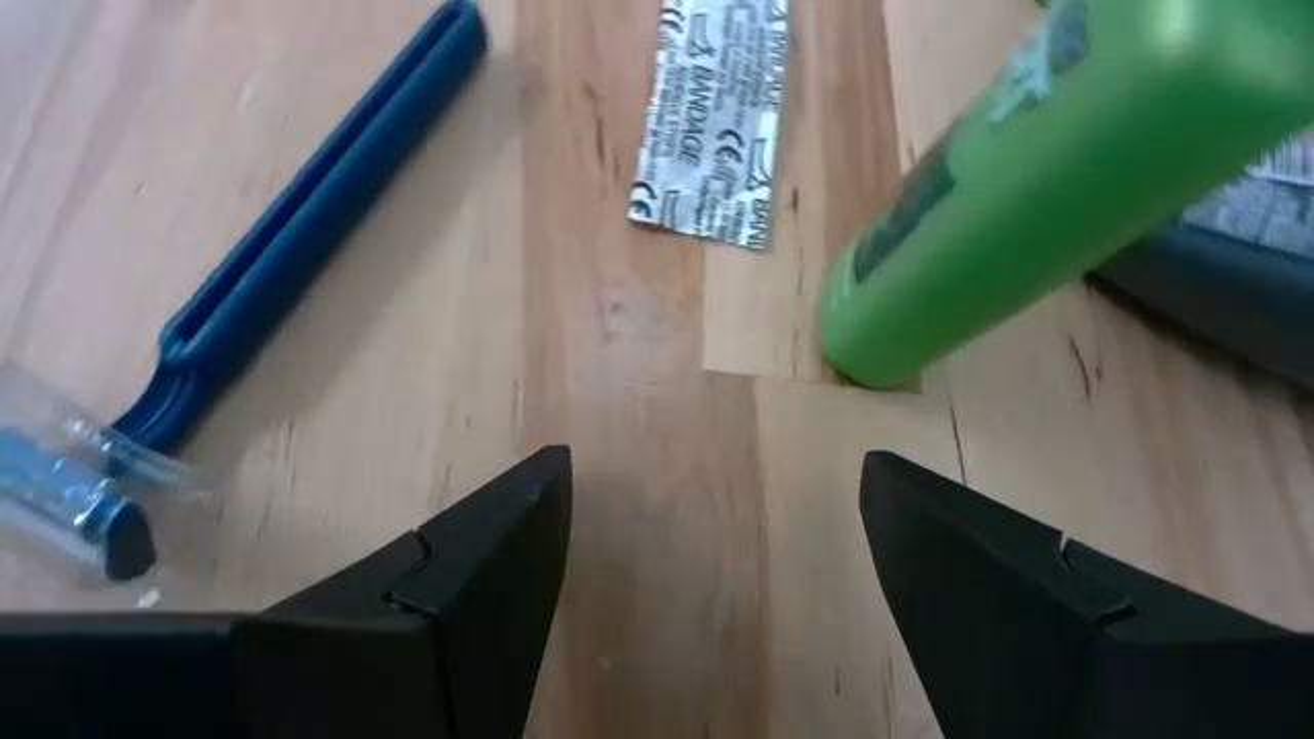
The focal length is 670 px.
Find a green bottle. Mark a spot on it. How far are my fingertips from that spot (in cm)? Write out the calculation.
Where the fingertips would meet: at (723, 491), depth ≈ 11.0 cm
Green bottle: at (1066, 196), depth ≈ 7.2 cm
Forward = object depth − fingertip depth = 7.2 − 11.0 = -3.8 cm
Right of the fingertips ≈ 3.4 cm
Down from the fingertips ≈ -3.9 cm
Straight-line distance = √(forward² + right² + down²) = √((-3.8)² + 3.4² + (-3.9)²) = 6.4 cm
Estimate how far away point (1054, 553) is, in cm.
7.0
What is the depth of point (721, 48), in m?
0.144
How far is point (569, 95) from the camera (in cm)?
13.8
